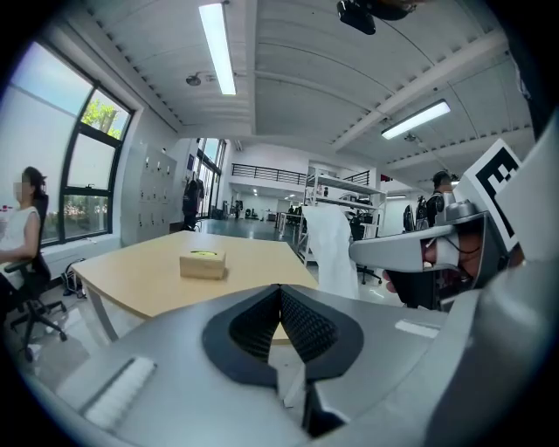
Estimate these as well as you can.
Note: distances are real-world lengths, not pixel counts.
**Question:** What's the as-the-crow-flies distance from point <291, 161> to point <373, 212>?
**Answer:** 3.39 m

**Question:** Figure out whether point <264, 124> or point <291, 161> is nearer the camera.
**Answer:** point <264, 124>

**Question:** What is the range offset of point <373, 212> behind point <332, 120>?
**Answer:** 0.96 m

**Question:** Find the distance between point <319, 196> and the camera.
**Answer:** 2.43 m

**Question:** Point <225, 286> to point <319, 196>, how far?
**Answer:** 2.34 m

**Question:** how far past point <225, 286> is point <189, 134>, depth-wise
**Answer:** 1.99 m

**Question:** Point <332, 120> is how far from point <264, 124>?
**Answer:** 1.35 m

